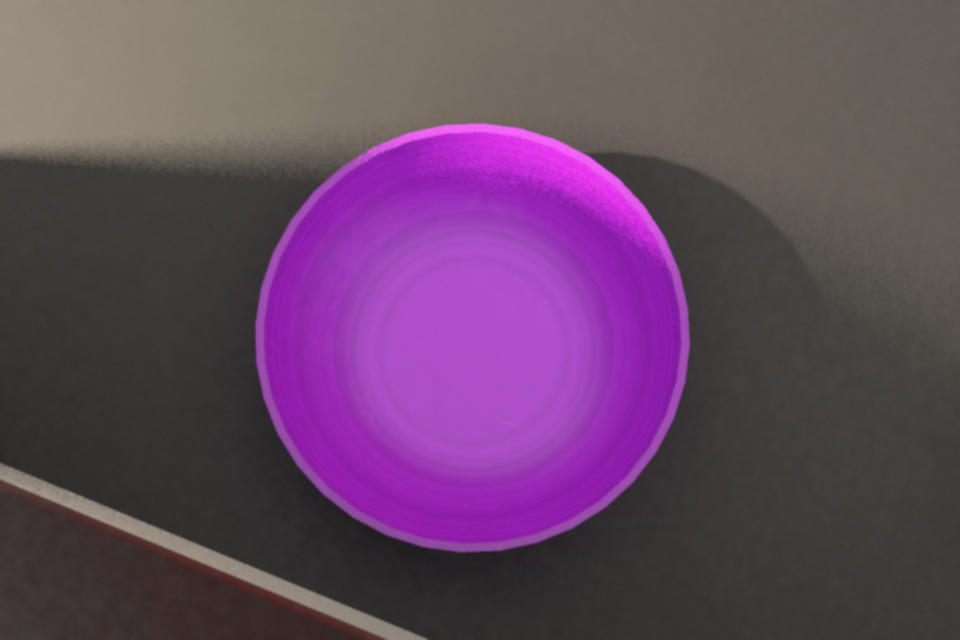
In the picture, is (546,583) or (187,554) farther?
(546,583)

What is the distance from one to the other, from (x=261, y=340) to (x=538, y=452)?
4.55 inches

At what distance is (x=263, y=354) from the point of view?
0.900 metres

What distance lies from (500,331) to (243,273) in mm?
104

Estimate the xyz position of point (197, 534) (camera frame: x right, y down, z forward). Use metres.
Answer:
(-0.109, 0.083, 0.930)

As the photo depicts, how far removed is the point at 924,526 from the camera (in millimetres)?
928

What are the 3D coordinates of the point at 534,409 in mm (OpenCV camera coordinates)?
(21, 35, 933)

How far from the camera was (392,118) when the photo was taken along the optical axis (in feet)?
3.143

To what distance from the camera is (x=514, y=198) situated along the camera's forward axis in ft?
3.071

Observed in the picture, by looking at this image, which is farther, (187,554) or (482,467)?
(482,467)

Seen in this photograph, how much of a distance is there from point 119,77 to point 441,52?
12.9 cm

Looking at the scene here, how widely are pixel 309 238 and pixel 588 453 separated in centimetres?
13.4

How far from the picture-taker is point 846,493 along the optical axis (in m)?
0.930

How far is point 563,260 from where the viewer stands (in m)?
0.939

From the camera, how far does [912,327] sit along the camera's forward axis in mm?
941

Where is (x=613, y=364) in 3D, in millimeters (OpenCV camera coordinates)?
(51, 17, 929)

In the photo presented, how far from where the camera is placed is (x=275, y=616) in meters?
0.921

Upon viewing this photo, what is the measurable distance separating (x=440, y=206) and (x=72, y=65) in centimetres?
16.0

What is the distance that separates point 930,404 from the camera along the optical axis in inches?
36.85

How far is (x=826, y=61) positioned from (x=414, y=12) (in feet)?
0.542
